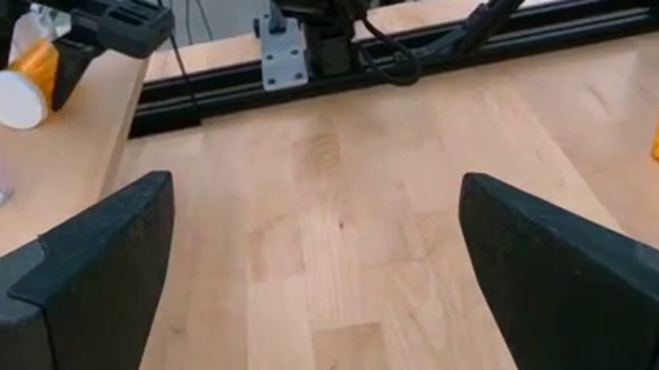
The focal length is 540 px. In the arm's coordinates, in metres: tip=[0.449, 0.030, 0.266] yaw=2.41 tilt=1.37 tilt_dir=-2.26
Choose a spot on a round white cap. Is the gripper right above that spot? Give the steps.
Round white cap: pixel (15, 102)
Going straight down, the gripper lands: below the picture
Gap right in the picture ≈ -0.209 m
Gap up in the picture ≈ 0.241 m
Picture right, in the arm's axes = (cos(yaw), sin(yaw)) = (cos(2.41), sin(2.41)) = (-0.744, 0.668)
Picture up, in the arm's axes = (-sin(yaw), cos(yaw)) = (-0.668, -0.744)
Move = gap right × picture right + gap up × picture up = -0.209 × (-0.744, 0.668) + 0.241 × (-0.668, -0.744) = (-0.005, -0.319) m
New position = tip + move = (0.449, 0.030) + (-0.005, -0.319) = (0.444, -0.289) m
Length of the move = √((-0.005)² + (-0.319)²) = 0.319 m
Lined up (within 0.02 m)? 0.319 ≥ 0.02, so no
